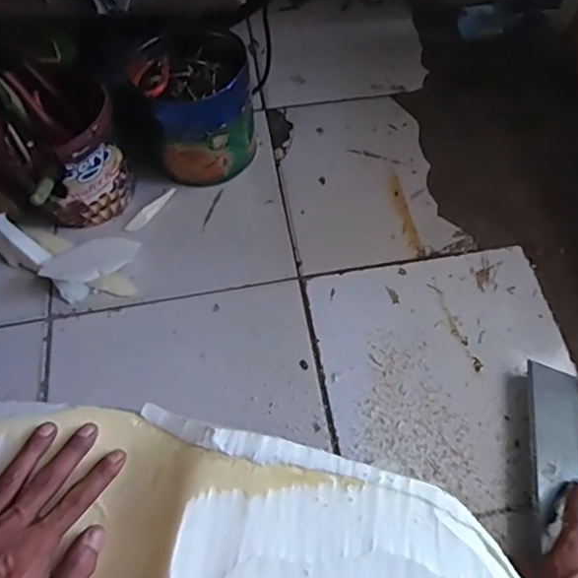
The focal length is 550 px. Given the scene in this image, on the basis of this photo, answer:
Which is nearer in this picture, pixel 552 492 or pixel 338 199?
pixel 552 492

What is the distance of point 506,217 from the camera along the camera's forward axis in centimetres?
72.1

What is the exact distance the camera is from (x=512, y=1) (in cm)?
91.1

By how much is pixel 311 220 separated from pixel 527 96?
0.406m

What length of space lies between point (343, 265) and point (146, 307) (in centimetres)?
24.6

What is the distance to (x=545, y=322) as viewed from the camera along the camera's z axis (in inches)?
25.49

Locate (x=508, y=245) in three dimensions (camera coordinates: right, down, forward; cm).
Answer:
(29.0, -5.8, 70.5)

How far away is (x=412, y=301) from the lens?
0.668 m

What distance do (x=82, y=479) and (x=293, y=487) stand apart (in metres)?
0.174

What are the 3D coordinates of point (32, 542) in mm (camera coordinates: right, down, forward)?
(-188, 184, 434)

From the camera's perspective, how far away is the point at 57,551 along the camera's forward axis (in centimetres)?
44.3

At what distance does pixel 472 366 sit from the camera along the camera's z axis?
62.9 centimetres

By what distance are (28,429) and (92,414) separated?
0.051m

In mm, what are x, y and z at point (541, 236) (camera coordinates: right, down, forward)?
(337, -71, 711)

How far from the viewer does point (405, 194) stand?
29.28 inches

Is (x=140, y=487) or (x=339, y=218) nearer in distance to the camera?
(x=140, y=487)

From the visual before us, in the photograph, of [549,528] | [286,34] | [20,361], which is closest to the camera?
[549,528]

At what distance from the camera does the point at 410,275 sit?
26.97 inches

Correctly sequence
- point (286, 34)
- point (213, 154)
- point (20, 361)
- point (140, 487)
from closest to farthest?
1. point (140, 487)
2. point (20, 361)
3. point (213, 154)
4. point (286, 34)

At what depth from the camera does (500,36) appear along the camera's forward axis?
2.908 ft

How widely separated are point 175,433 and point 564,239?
1.795 ft

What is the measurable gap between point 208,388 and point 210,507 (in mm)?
193

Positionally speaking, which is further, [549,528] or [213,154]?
[213,154]
